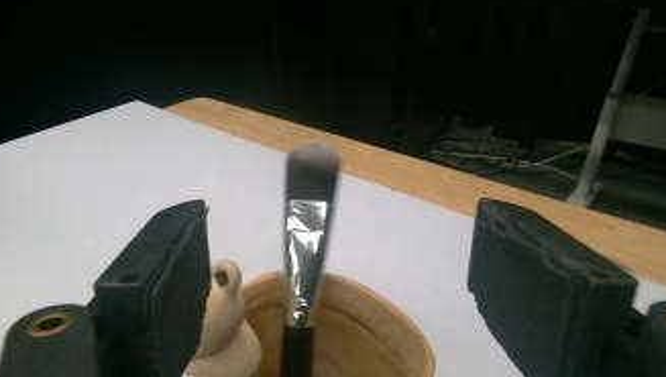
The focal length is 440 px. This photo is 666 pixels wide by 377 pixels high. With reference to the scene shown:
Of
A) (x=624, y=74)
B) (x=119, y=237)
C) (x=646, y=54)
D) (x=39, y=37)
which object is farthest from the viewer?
(x=646, y=54)

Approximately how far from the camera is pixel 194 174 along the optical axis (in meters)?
0.41

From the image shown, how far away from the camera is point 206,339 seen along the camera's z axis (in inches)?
4.85

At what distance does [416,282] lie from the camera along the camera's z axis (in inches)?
11.11

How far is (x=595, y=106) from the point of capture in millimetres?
1803

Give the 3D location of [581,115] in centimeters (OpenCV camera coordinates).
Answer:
(98.6, -29.1, 184.3)

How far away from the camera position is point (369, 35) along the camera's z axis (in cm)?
147.1

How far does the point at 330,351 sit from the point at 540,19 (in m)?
1.91

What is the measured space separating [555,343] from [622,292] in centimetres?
1.3

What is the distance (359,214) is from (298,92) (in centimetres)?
128.4

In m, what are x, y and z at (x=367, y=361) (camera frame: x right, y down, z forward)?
(0.013, 0.068, 0.174)

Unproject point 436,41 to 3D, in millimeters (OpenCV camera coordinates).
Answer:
(361, -515, 1601)

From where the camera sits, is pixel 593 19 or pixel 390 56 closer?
pixel 390 56

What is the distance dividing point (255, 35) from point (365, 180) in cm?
109.4

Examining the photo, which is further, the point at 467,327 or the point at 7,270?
the point at 7,270

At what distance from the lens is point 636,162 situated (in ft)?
6.05

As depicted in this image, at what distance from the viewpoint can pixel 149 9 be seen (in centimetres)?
101.6

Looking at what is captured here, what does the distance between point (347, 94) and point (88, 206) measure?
52.52 inches

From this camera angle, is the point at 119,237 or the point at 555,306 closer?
the point at 555,306

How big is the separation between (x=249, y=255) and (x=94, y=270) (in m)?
0.10

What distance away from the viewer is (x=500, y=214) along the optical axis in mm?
92

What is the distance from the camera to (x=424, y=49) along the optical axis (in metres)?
1.53

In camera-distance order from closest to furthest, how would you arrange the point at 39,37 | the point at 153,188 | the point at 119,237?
the point at 119,237, the point at 153,188, the point at 39,37
